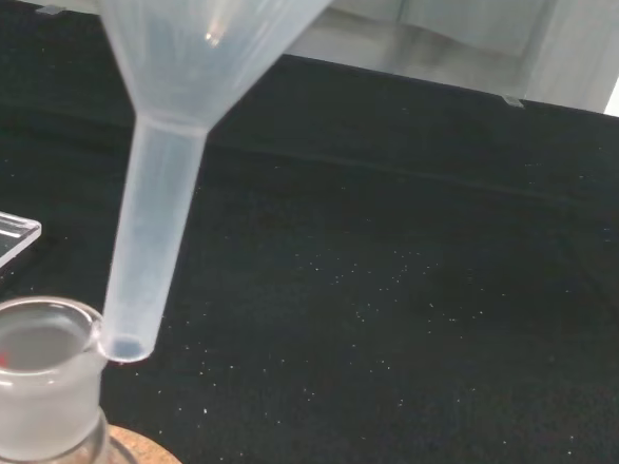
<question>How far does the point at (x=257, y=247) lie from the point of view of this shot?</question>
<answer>~353mm.</answer>
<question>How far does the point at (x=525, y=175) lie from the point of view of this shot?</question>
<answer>~539mm.</answer>
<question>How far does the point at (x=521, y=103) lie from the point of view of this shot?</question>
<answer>~760mm.</answer>
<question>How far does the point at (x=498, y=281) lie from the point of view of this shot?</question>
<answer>~370mm.</answer>
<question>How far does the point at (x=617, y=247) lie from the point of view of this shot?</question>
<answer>~441mm.</answer>
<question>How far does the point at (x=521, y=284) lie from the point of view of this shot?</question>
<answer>~372mm.</answer>
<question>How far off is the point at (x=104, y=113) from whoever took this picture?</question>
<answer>~485mm.</answer>
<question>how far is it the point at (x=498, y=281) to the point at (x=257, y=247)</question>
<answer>~139mm.</answer>
